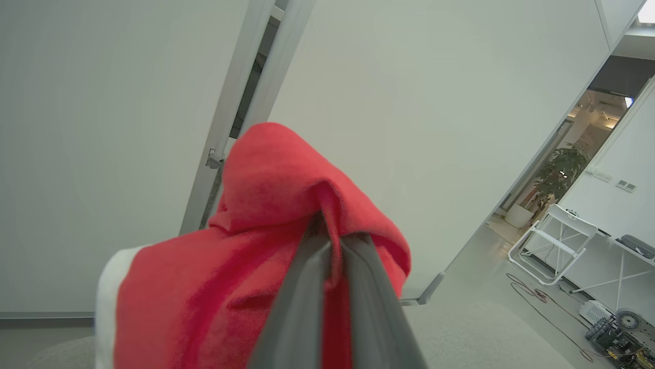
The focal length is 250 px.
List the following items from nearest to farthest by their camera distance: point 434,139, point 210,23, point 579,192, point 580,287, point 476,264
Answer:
point 210,23
point 434,139
point 476,264
point 580,287
point 579,192

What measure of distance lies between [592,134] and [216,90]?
4.917 m

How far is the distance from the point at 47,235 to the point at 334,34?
613 millimetres

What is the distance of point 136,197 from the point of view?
0.446 metres

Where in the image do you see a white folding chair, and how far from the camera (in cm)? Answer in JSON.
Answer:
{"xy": [552, 246], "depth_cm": 275.3}

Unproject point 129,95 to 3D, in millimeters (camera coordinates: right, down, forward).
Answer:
(-299, -132, 367)

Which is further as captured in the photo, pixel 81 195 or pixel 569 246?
pixel 569 246

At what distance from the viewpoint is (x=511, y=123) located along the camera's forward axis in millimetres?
764

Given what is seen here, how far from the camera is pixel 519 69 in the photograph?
2.164 feet

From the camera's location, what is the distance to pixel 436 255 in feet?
3.273

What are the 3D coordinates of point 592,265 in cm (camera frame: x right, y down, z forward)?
(282.6, 86.9, 255.2)

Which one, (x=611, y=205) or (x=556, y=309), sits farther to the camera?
(x=611, y=205)

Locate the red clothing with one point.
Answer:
[266,246]

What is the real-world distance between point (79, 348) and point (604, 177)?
4.173 m

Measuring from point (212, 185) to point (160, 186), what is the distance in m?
0.088

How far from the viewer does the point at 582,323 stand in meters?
2.100

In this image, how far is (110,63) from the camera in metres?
0.338

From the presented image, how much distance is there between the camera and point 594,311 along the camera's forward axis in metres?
2.101

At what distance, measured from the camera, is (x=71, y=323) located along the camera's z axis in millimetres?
514
